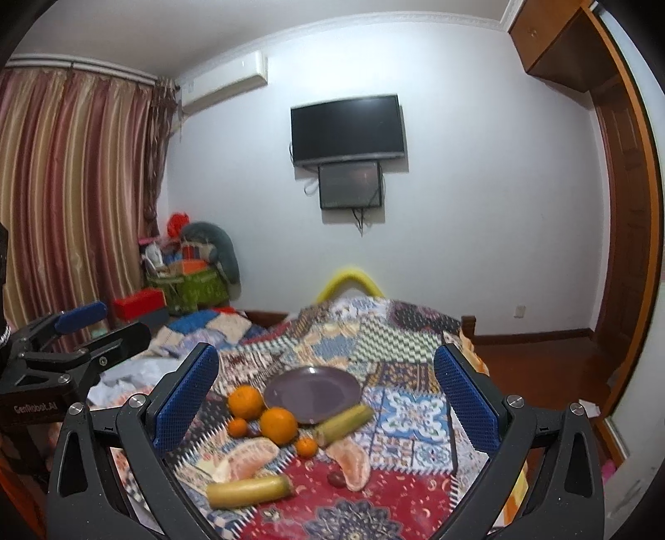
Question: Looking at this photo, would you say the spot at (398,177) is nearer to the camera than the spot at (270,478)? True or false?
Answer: False.

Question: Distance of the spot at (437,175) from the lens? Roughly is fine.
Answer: Approximately 5 feet.

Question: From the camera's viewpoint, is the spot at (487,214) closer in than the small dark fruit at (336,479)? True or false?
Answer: False.

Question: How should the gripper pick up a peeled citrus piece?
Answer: Close the jaws slowly and grip it lightly, since soft fruit could be crushed.

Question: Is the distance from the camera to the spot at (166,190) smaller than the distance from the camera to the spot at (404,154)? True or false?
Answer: False.

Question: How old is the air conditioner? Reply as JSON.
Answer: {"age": null, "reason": "can't tell from the photo"}

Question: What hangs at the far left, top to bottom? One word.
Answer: Curtain

